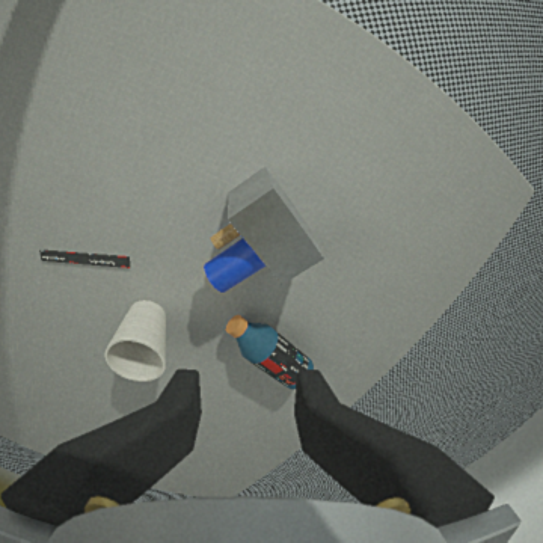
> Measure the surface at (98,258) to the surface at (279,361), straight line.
29.2 cm
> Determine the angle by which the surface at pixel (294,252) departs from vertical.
90°
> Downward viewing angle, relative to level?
57°
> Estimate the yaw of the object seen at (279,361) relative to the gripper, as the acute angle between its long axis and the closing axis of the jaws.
48°
